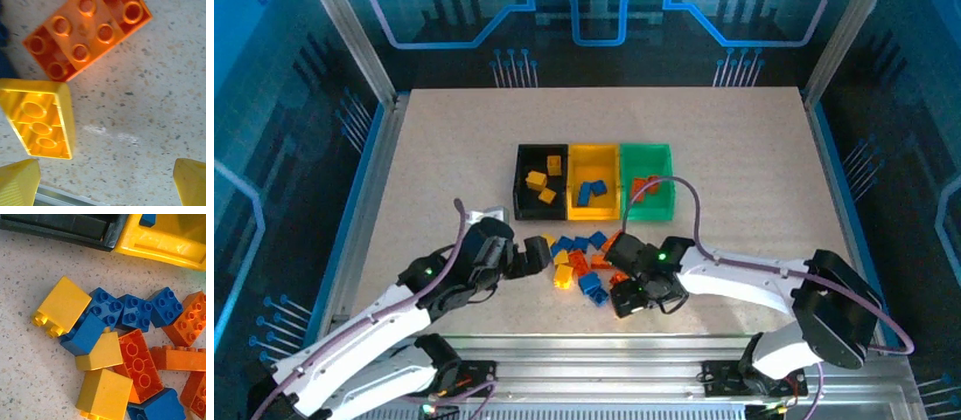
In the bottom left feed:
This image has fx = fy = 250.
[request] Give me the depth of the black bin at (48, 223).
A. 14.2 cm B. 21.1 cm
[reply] B
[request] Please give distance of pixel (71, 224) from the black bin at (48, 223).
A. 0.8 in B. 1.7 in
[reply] A
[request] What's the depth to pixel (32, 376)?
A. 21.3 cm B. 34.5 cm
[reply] A
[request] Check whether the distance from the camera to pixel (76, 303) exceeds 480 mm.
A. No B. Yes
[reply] A
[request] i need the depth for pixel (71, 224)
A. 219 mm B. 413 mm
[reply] A
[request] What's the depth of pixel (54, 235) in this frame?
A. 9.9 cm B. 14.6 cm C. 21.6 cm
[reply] C
